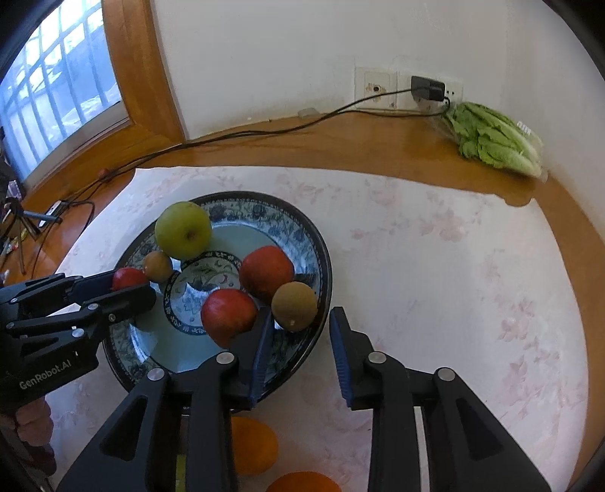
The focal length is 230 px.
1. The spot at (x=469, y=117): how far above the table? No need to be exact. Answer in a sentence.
It's 47 millimetres up.
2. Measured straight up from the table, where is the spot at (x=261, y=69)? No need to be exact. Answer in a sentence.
Its height is 105 millimetres.
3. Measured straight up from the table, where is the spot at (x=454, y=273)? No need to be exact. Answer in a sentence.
It's 0 millimetres up.
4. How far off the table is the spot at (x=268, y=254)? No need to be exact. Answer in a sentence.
It's 33 millimetres up.
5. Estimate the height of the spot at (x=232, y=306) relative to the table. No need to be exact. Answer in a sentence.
Its height is 34 millimetres.
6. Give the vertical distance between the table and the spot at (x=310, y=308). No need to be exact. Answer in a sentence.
Its height is 29 millimetres.
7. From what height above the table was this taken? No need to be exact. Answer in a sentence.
The camera is at 131 millimetres.
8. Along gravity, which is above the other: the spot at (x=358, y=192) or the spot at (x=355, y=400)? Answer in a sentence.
It's the spot at (x=355, y=400).
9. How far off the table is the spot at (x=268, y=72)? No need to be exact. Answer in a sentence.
It's 98 millimetres up.
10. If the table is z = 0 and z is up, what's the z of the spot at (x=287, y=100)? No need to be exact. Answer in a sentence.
It's 36 millimetres up.
